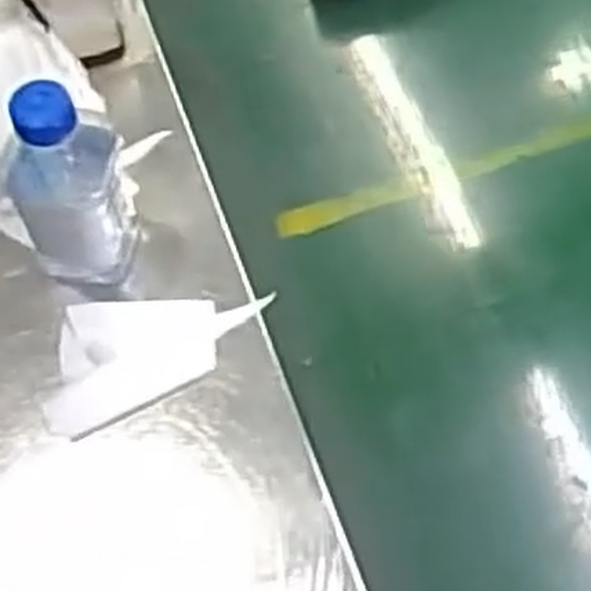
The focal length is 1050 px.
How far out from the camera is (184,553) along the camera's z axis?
61.4 centimetres

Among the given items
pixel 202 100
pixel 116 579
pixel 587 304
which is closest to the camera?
pixel 116 579

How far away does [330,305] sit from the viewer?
0.681 meters

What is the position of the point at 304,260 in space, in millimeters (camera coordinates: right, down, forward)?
(6, -24, 699)

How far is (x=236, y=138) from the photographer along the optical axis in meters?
0.742

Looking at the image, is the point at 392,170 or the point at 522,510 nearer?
the point at 522,510

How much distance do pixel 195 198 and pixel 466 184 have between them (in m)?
0.185

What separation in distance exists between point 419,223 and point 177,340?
183 mm

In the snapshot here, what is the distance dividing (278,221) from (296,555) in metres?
0.221

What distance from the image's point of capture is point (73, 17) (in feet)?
2.262

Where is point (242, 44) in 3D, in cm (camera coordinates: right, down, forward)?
(-4.1, -19.0, 78.8)

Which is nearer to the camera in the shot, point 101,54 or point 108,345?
point 108,345

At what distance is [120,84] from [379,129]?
0.186 metres

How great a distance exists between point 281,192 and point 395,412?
173mm

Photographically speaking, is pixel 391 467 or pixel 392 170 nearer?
pixel 391 467

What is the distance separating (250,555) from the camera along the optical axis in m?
0.611

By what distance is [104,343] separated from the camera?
2.103ft

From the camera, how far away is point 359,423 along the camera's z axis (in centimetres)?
64.3

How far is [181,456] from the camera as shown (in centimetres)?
62.3

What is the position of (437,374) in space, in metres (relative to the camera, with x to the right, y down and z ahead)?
(0.088, 0.049, 0.659)

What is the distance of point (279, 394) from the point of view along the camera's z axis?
633 mm

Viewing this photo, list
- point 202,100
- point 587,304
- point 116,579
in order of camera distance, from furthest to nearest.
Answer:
point 202,100
point 587,304
point 116,579

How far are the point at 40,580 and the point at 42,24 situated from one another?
345 millimetres
